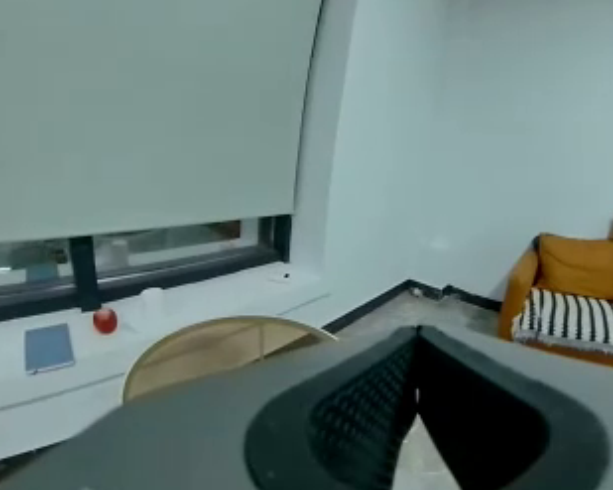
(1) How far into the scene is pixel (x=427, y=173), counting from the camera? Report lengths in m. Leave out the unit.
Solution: 1.973
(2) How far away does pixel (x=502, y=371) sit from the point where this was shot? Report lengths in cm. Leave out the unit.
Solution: 6.9
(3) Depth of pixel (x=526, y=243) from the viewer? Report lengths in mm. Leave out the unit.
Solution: 1617
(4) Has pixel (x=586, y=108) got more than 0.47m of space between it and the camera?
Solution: yep
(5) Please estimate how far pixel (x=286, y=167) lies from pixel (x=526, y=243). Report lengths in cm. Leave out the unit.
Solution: 157.8
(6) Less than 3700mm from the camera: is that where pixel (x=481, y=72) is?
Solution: yep
